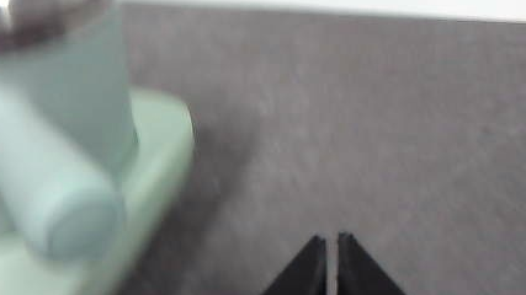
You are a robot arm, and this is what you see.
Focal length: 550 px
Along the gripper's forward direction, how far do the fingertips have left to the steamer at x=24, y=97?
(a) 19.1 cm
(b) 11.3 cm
(b) 11.3 cm
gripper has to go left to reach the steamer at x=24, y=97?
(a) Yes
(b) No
(a) Yes
